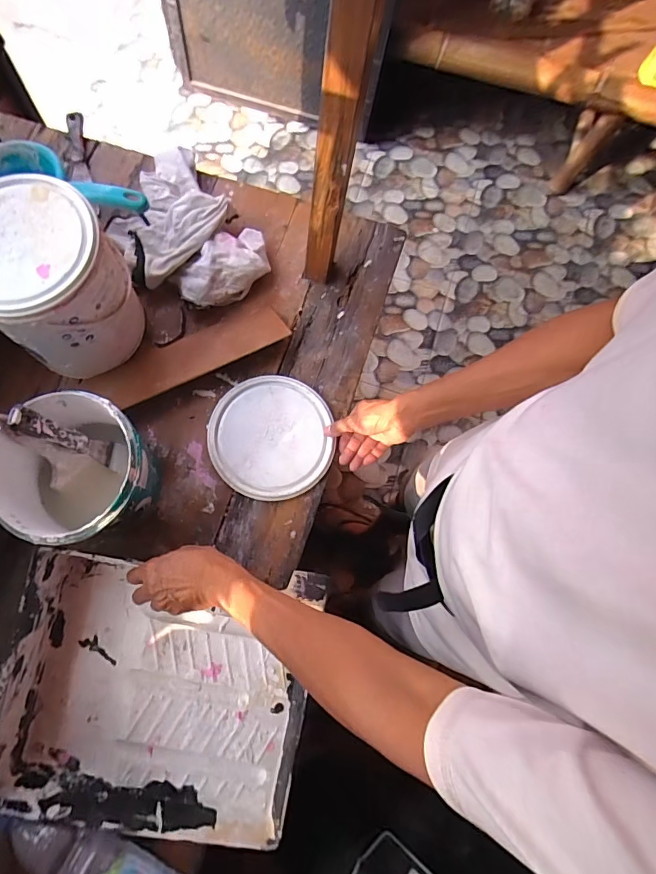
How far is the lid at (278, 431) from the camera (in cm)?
65.4
